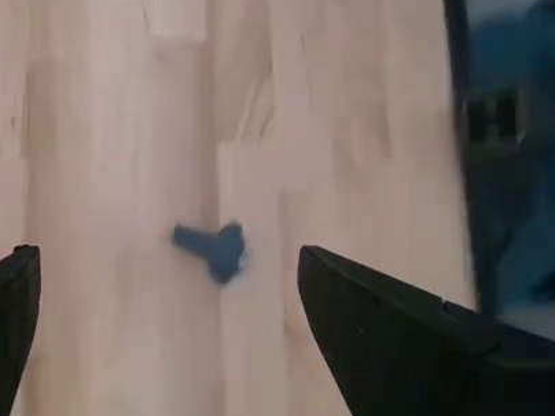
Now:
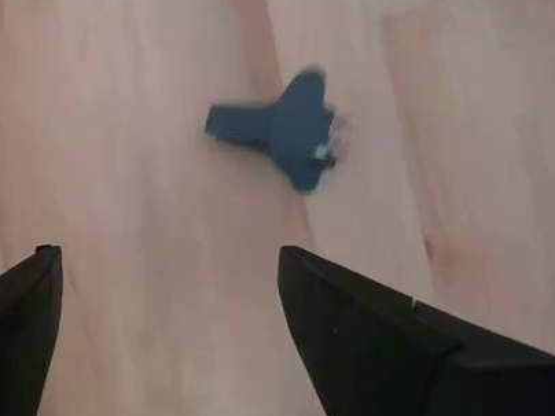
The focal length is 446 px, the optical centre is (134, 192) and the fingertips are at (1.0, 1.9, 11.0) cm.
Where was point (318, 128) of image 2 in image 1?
[237, 247]
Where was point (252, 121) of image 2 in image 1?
[199, 240]
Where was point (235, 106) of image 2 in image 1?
[190, 229]
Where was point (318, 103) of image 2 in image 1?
[238, 236]
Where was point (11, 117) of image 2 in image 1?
[47, 207]
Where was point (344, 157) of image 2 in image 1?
[247, 269]
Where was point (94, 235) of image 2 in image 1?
[85, 295]
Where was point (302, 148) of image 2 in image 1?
[227, 258]
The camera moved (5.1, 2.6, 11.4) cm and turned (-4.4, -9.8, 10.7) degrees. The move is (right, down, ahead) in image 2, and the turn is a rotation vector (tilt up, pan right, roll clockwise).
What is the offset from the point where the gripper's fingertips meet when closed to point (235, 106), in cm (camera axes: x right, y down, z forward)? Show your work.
Same point in image 1: (190, 229)
Lens distortion: small
Corrected for the turn = (190, 229) rotated by (4.4, 9.8, -10.7) degrees = (272, 177)
Shift in y = 177 - 106 = 71 px
Pixels from centre = 177 - 192 = -15 px
Depth = (focal length × move down - pixels from centre × move ahead) / shift = (446 × 2.6 - (-15) × 11.4) / 71 = (1159.6 - (-171)) / 71 = 1330.6 / 71 = 18.7 cm
Right of the camera = (x - centre x) × depth / focal length = (235 - 134) × 18.7 / 446 = 4.2 cm
Down from the camera = (y - centre y) × depth / focal length = (106 - 192) × 18.7 / 446 = -3.6 cm
Offset = (right, down, depth) - fingertips = (4.2, -3.6, 18.7) - (1.0, 1.9, 11.0) = (3.2, -5.5, 7.7) cm
Would closing now pinch that exact spot? no
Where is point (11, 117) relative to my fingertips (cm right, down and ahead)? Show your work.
Same point in image 1: (47, 207)
Lens distortion: small
Corrected for the turn = (47, 207) rotated by (4.4, 9.8, -10.7) degrees = (125, 181)
Shift in x = 125 - 11 = 114 px
Pixels from centre = 125 - 134 = -9 px
Depth = (focal length × move right - pixels from centre × move ahead) / shift = (446 × 5.1 - (-9) × 11.4) / 114 = (2274.6 - (-102.6)) / 114 = 2377.2 / 114 = 20.9 cm
Right of the camera = (x - centre x) × depth / focal length = (11 - 134) × 20.9 / 446 = -5.8 cm
Down from the camera = (y - centre y) × depth / focal length = (117 - 192) × 20.9 / 446 = -3.5 cm
Offset = (right, down, depth) - fingertips = (-5.8, -3.5, 20.9) - (1.0, 1.9, 11.0) = (-6.8, -5.4, 9.9) cm
Would closing now pinch that exact spot? no
